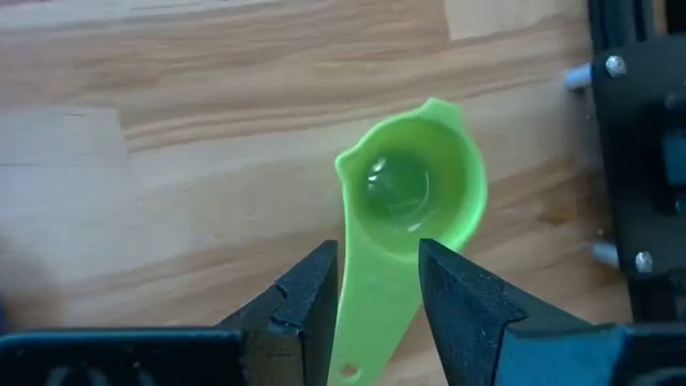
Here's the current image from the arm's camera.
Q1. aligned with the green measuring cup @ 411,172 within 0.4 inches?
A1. no

